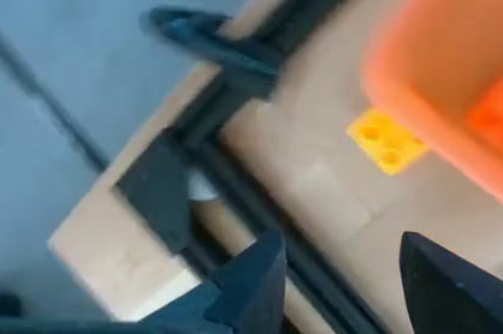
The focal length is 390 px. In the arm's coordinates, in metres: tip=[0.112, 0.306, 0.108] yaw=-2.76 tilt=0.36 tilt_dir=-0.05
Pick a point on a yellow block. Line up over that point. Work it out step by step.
Yellow block: pixel (386, 141)
Where the gripper would land: (392, 177)
Gap right in the picture ≈ -0.002 m
Gap up in the picture ≈ 0.022 m
Picture right, in the arm's axes = (cos(yaw), sin(yaw)) = (cos(-2.76), sin(-2.76)) = (-0.928, -0.372)
Picture up, in the arm's axes = (-sin(yaw), cos(yaw)) = (0.372, -0.928)
Move = gap right · picture right + gap up · picture up = -0.002 · (-0.928, -0.372) + 0.022 · (0.372, -0.928) = (0.010, -0.020) m
Goal = tip + move = (0.112, 0.306) + (0.010, -0.020) = (0.122, 0.286) m
Length of the move = √(0.010² + (-0.020)²) = 0.022 m
Lined up before moving (within 0.02 m)? 0.022 ≥ 0.02, so no
